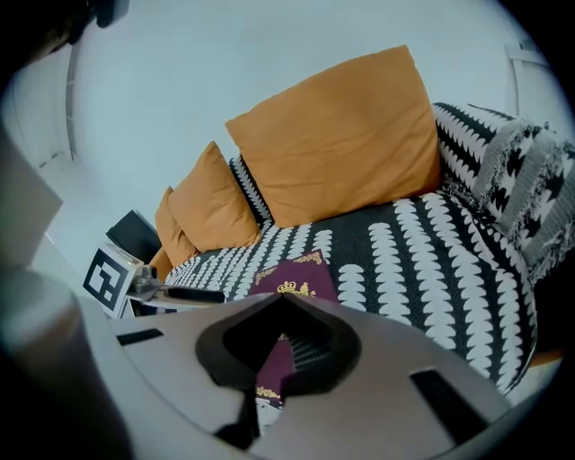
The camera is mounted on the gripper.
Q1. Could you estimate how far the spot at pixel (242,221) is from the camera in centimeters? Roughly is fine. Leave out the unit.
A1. 46

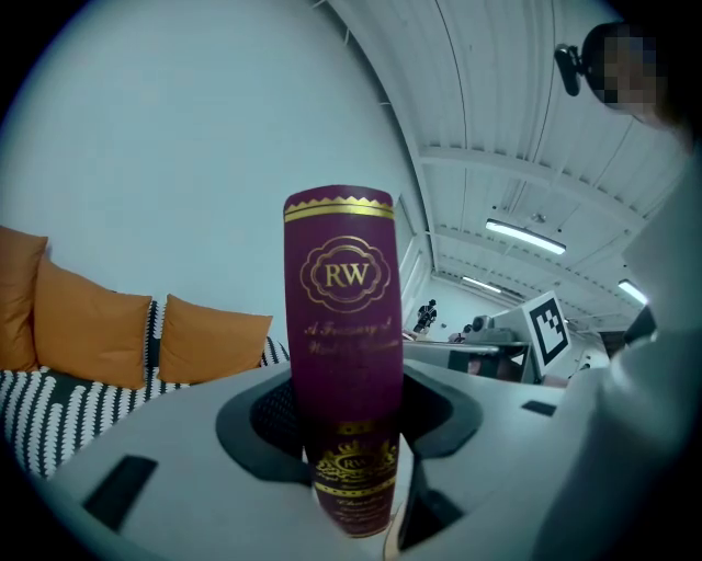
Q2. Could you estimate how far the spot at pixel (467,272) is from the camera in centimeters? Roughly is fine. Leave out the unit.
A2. 407

